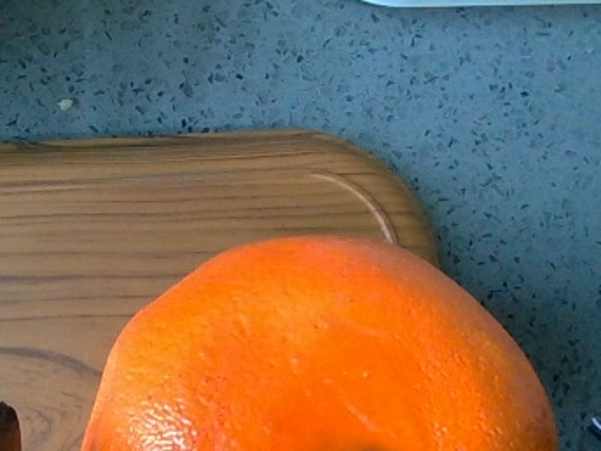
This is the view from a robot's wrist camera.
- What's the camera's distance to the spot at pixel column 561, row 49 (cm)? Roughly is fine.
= 21
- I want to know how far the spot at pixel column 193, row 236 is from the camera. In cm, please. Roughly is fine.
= 16
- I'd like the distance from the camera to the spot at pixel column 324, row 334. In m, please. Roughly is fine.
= 0.09
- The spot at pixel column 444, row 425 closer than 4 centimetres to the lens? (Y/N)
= N
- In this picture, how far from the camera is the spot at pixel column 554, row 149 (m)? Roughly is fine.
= 0.20
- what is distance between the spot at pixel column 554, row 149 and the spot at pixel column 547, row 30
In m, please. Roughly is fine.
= 0.04
